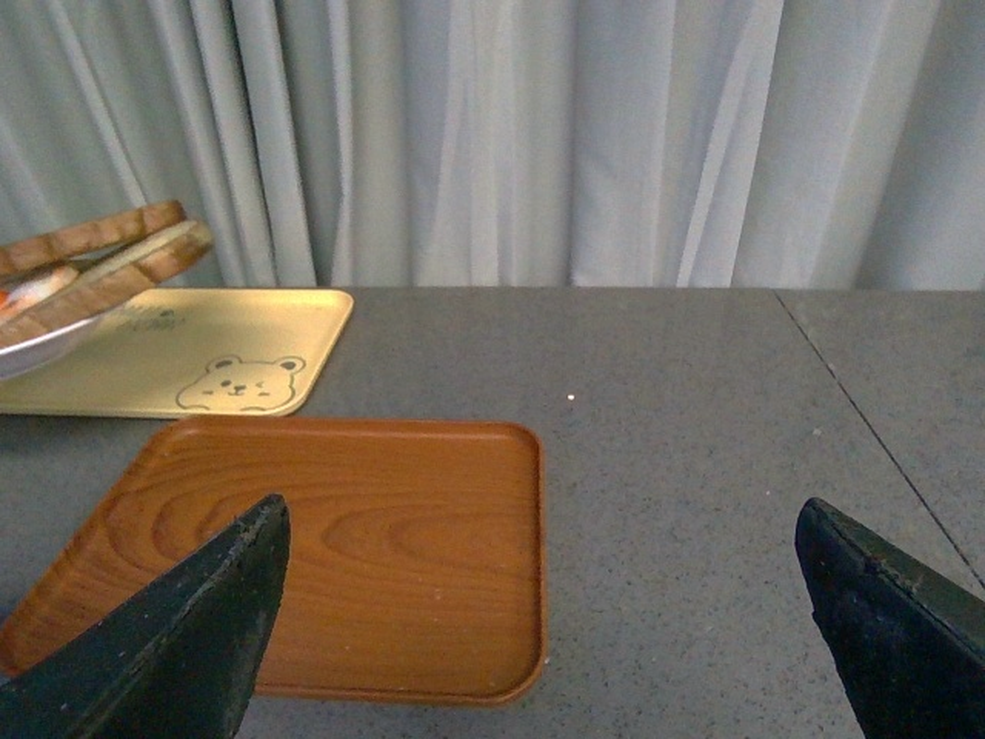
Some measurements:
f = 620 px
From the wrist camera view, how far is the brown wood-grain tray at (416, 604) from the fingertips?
11.3 inches
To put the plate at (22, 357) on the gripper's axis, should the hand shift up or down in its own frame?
down
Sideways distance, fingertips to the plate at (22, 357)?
11.8 inches left
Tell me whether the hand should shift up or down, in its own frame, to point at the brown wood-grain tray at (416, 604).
down
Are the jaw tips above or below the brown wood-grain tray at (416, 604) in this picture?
above
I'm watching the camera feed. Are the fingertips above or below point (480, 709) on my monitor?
above
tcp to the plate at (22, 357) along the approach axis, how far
10.0 inches
